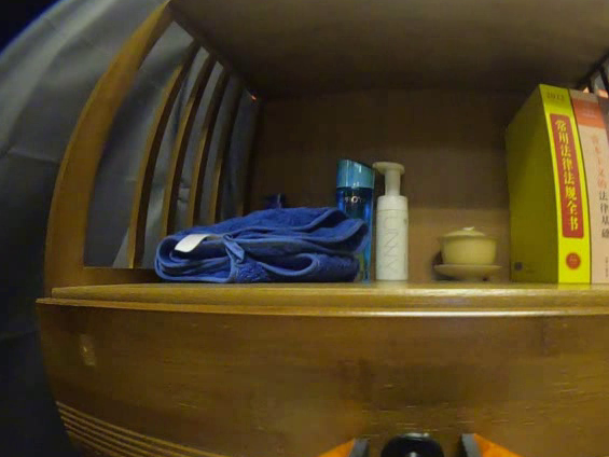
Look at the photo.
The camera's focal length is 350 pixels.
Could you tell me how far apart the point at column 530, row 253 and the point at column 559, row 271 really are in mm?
Approx. 85 mm

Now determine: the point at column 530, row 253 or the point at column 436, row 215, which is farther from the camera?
The point at column 436, row 215

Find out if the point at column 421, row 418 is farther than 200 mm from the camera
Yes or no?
No

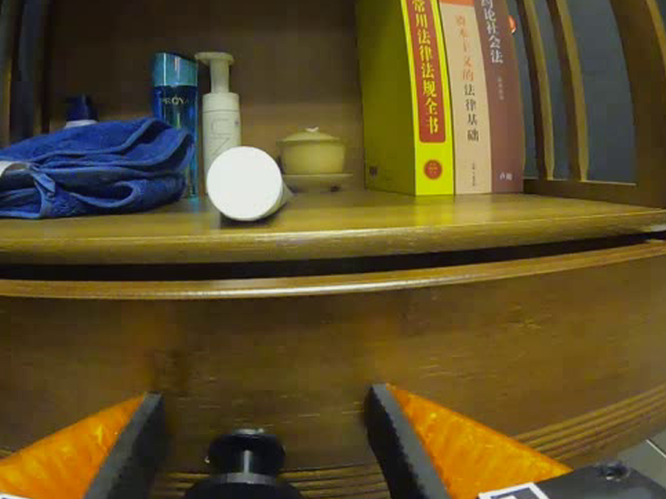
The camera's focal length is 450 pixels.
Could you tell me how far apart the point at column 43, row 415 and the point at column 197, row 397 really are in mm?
Approx. 68 mm

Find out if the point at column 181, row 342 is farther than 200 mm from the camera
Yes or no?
No

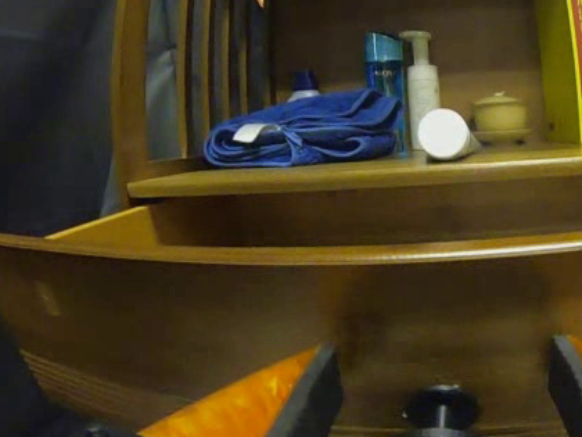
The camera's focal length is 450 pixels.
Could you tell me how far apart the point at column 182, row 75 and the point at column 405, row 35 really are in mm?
Approx. 312 mm

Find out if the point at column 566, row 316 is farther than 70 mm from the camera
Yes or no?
Yes

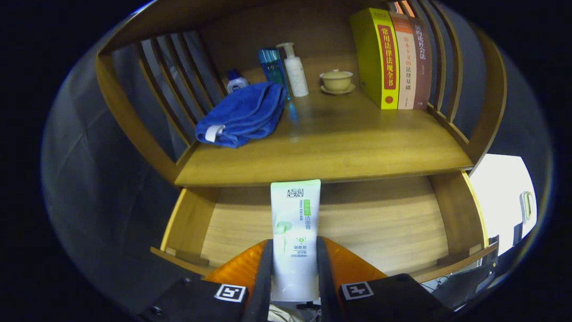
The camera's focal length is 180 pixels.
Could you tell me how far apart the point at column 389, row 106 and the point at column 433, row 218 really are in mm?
Approx. 284 mm

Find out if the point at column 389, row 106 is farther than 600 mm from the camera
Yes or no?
No

